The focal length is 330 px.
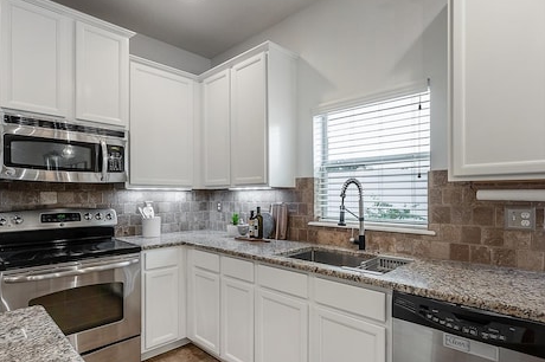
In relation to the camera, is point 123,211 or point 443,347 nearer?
point 443,347

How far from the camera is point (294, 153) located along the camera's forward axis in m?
2.82

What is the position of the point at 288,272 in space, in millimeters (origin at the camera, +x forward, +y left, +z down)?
(1928, -102, 553)

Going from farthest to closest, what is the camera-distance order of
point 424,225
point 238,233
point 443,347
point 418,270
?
point 238,233 → point 424,225 → point 418,270 → point 443,347

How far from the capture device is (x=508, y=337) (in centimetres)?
109

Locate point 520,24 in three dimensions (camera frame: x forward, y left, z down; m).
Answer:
(1.42, -1.10, -0.69)

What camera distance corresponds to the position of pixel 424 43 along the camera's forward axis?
2.06 metres

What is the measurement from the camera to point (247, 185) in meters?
2.82

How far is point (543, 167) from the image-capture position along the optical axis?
4.36 feet

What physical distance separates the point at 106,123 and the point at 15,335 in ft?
7.10

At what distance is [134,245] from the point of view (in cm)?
260

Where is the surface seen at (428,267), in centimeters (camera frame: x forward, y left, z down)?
(168, -85, 47)

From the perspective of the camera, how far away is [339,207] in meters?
2.52

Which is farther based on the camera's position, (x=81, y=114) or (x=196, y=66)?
(x=196, y=66)

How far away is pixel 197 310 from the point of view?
8.84 ft

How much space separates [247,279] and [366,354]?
0.96m

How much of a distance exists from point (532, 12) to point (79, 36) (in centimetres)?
287

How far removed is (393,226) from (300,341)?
96 centimetres

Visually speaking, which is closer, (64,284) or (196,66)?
(64,284)

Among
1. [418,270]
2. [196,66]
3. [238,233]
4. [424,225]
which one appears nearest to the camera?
[418,270]

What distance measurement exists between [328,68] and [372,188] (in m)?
1.03

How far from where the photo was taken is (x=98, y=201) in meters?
3.02

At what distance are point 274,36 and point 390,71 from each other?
1.33 m
